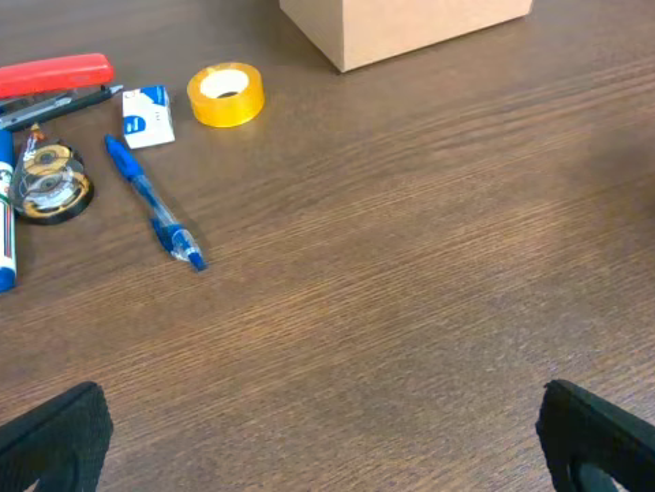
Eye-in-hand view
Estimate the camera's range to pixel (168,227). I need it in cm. 25.9 centimeters.
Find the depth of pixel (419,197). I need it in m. 0.277 meters.
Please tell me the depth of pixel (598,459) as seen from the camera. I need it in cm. 7.6 centimeters.
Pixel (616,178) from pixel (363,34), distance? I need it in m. 0.205 meters.
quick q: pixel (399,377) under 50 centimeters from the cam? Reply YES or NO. YES.
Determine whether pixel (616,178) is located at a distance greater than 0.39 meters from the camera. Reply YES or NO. NO.
